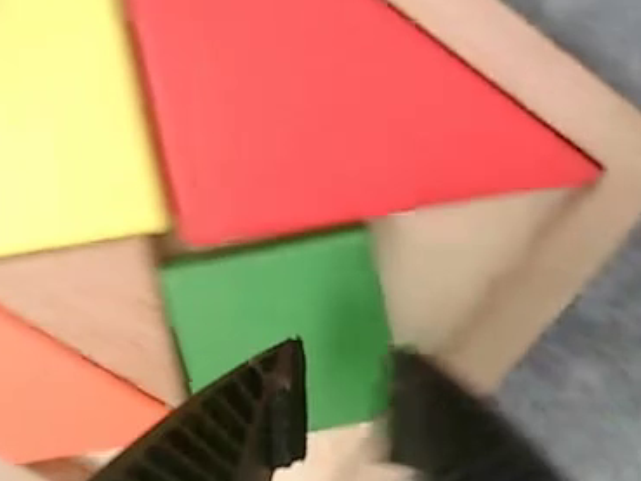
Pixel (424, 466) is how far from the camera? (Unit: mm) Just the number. 101
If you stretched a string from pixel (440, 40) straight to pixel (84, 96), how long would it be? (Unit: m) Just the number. 0.056
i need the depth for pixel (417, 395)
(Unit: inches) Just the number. 4.5
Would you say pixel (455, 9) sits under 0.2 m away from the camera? Yes
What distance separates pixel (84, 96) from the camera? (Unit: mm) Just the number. 124
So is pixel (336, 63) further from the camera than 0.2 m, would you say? No
